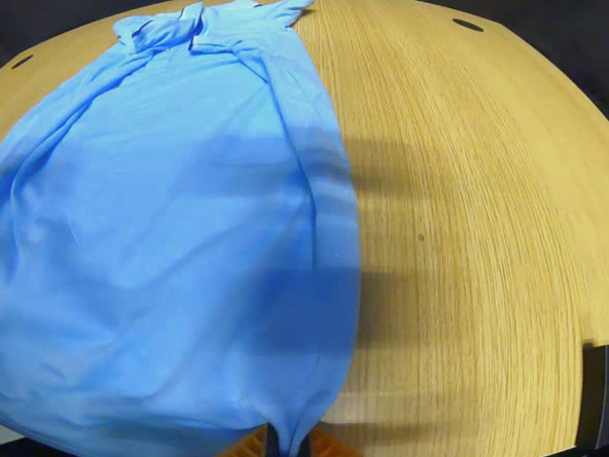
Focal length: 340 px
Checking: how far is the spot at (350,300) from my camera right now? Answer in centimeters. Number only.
13.5
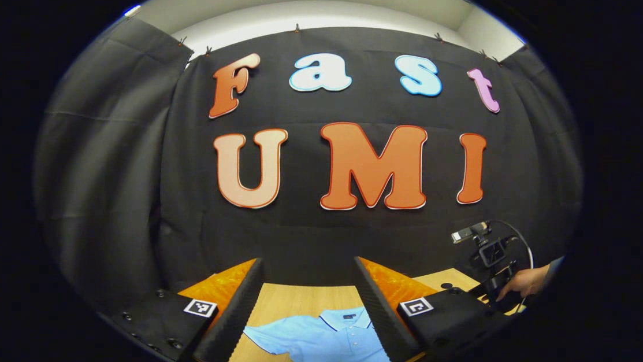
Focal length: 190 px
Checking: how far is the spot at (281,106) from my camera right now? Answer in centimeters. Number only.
63.8
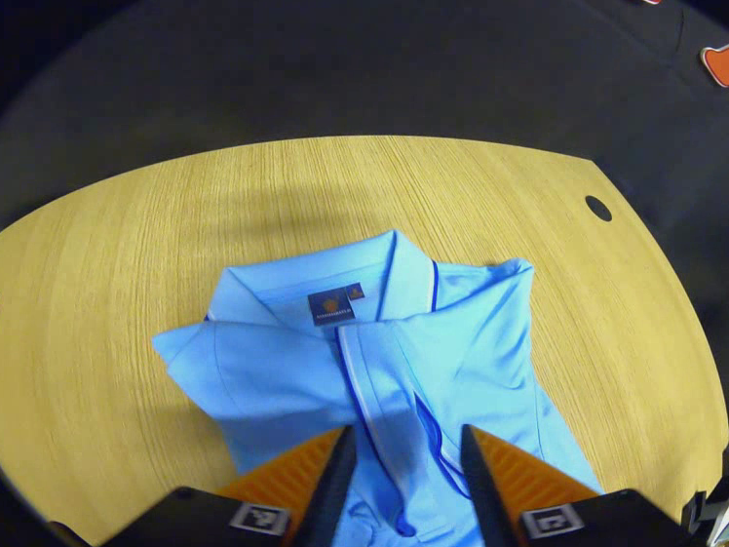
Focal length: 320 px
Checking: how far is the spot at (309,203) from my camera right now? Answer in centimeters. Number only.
28.5
